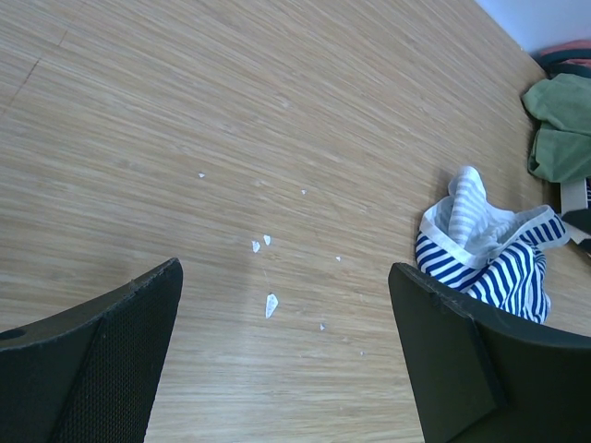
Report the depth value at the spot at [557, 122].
53.1 centimeters
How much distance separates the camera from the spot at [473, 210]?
36.1 centimeters
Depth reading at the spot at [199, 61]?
25.1 centimeters
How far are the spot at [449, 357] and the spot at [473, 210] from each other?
30.3 centimeters
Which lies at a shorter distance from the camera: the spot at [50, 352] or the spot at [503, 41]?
The spot at [50, 352]
